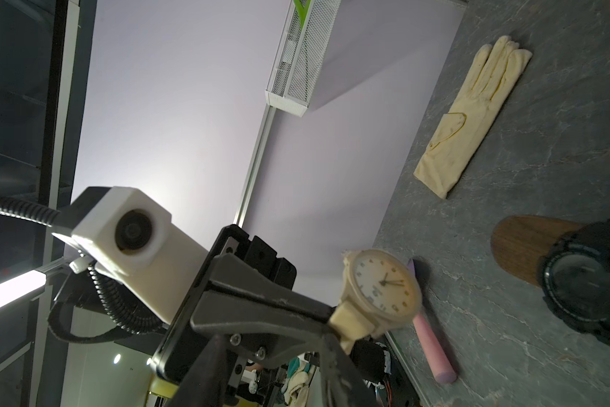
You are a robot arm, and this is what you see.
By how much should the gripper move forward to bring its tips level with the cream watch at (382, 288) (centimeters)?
1.5cm
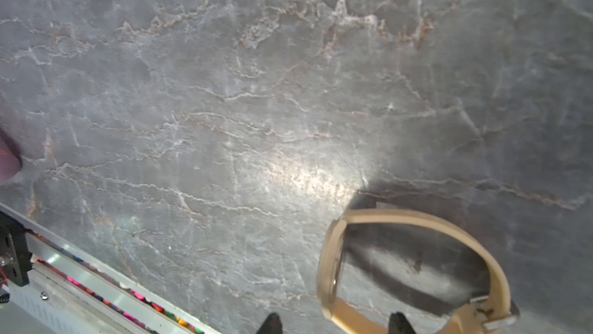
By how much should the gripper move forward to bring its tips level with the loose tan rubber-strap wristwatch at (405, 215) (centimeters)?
3.4cm
